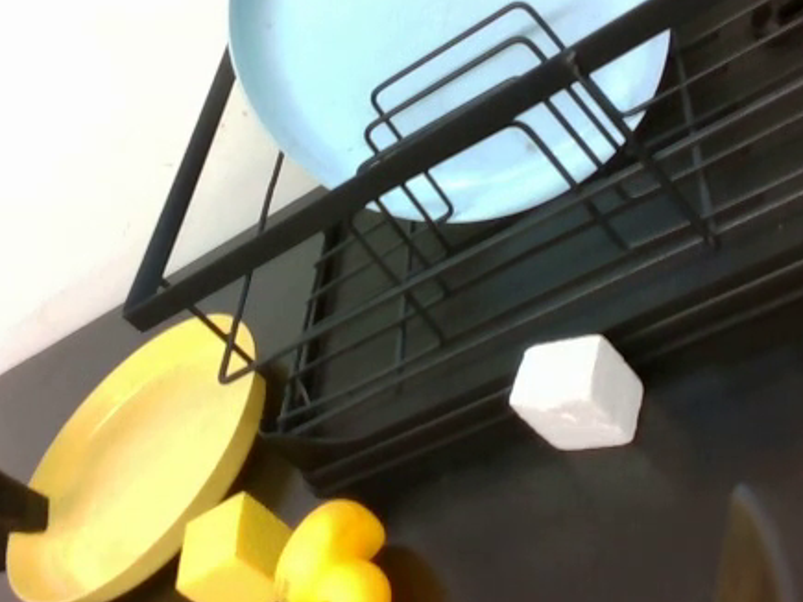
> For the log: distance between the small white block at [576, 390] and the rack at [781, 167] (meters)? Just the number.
0.120
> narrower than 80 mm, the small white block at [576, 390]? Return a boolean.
true
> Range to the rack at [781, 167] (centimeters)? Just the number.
42.7
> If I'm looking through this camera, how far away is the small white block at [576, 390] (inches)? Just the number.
15.6
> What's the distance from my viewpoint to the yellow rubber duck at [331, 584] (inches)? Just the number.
16.5
